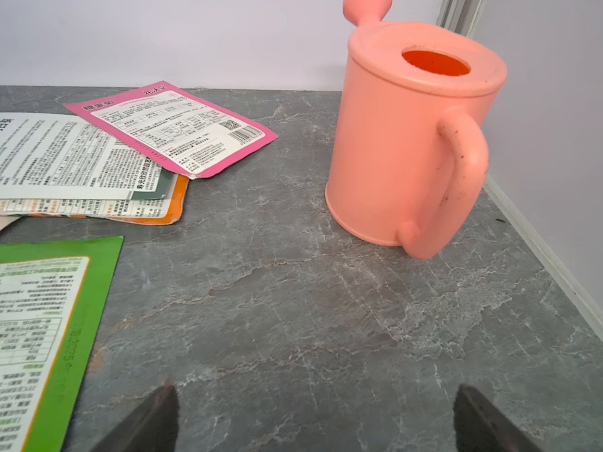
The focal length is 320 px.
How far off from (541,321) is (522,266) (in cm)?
4.3

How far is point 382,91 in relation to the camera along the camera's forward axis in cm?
18.0

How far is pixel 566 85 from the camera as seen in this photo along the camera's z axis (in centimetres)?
28.2

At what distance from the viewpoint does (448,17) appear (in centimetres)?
39.3

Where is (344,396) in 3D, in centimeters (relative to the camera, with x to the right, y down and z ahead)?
(2.3, 8.4, 17.0)

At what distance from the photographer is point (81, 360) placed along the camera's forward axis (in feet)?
0.57

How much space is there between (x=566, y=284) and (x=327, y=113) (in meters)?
0.27

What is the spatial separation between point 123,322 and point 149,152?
0.481 feet

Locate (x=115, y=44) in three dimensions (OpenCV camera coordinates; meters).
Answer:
(-0.198, -0.181, 0.352)

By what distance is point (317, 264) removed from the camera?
227 mm

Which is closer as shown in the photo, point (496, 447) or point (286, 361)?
point (496, 447)

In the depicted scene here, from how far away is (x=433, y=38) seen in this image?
0.656 ft

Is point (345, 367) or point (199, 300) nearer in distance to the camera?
point (345, 367)

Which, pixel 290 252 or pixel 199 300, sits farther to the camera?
pixel 290 252

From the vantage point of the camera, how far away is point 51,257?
21.7 cm

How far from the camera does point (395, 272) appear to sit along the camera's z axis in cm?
22.6

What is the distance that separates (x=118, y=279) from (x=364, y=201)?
0.554ft

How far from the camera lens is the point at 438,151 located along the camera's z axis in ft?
0.61

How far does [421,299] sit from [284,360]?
0.320ft

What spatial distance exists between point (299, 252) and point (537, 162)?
244 mm

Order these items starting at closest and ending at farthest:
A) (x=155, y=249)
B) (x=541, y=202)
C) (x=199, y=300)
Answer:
(x=199, y=300)
(x=155, y=249)
(x=541, y=202)

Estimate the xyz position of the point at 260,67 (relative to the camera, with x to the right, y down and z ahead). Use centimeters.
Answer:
(-4.9, -17.9, 39.2)

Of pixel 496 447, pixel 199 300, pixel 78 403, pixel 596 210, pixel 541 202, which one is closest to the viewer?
pixel 496 447
